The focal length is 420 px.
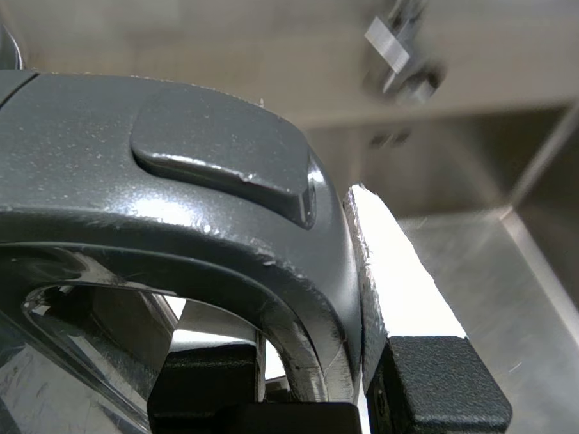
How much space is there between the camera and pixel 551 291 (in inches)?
23.74

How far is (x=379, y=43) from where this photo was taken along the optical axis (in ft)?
1.528

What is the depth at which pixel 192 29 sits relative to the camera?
476mm

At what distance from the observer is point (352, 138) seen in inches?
20.28

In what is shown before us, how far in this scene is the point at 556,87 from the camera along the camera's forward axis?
0.535m

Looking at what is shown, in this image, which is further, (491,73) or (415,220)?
(415,220)

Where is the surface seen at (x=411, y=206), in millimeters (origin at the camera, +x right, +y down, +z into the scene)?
(181, -15, 637)

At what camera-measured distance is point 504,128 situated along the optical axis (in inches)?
21.62

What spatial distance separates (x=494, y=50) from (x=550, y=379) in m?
0.424

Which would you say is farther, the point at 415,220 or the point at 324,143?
the point at 415,220

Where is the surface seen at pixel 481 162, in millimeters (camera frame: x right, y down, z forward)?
(264, -75, 590)

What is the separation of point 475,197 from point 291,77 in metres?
0.341

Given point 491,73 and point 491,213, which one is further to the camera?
point 491,213

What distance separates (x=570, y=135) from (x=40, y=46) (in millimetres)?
660

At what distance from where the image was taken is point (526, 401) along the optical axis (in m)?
0.510

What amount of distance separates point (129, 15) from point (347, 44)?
0.838 ft

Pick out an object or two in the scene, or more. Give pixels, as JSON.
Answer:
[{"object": "electric kettle", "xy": [125, 201]}]

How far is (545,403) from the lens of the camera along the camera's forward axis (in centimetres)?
50.9
